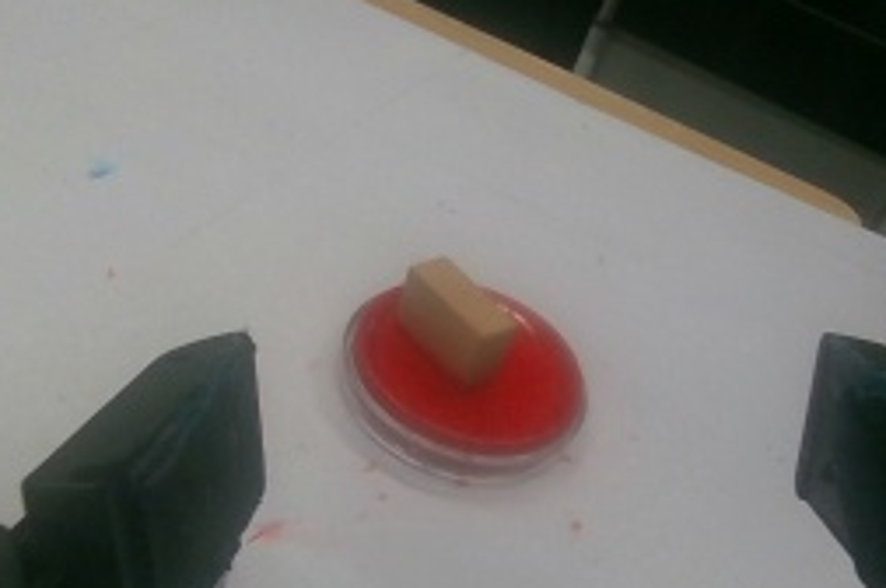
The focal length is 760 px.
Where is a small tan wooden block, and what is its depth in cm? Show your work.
Pixel: (460, 327)
Edge pixels: (409, 274), (498, 363)
Size in the image = sqrt((498 - 409)**2 + (363 - 274)**2) = 126 px
Actual size ~ 3.8 cm
Depth = focal length * actual size / size in the image = 760 * 3.8 / 126 = 22.9 cm
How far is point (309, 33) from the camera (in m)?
0.424
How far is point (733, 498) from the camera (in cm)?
25.5
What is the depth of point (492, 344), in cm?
22.1
